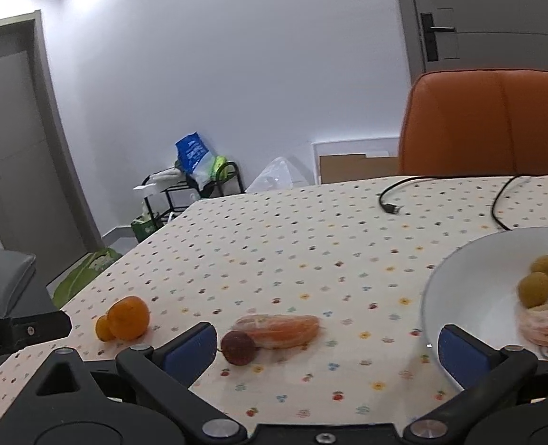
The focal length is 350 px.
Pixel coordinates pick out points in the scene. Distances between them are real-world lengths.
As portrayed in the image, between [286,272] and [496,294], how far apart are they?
0.199 meters

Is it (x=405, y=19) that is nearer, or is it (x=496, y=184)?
(x=496, y=184)

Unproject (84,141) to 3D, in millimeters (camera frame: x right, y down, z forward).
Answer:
(-1518, -643, 2475)

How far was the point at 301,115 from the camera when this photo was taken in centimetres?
174.7

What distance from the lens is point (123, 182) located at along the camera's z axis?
250.1 cm

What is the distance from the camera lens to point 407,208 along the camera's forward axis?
0.415m

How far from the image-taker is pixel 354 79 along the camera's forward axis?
1.565 meters

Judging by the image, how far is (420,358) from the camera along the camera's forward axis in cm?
20.5

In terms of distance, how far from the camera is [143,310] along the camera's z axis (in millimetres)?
306

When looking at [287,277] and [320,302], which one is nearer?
[320,302]

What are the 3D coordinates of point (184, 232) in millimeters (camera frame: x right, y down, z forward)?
(-134, 14, 523)

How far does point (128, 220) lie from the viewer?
2.661 metres

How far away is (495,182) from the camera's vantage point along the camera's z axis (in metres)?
0.422

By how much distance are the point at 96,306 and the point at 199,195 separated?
1734 millimetres

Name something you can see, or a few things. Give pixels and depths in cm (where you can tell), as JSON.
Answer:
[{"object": "black cable", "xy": [390, 208]}, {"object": "orange chair", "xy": [513, 128], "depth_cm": 53.6}, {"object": "dark red fruit", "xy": [237, 347], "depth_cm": 24.3}, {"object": "white plate", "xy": [463, 280], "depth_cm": 22.7}]

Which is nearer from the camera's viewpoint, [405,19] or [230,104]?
[405,19]

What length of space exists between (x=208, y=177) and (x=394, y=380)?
181.2cm

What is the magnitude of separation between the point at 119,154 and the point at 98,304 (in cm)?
228.7
